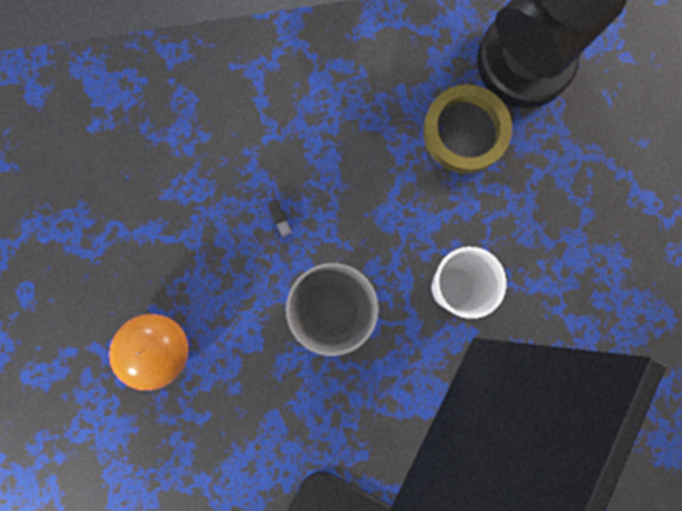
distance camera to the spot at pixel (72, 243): 77.3 cm
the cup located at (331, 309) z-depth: 76.3 cm
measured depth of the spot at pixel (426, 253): 77.4 cm
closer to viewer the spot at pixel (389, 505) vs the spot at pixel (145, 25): the spot at pixel (389, 505)
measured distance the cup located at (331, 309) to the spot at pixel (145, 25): 119.7 cm
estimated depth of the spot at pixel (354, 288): 72.1 cm
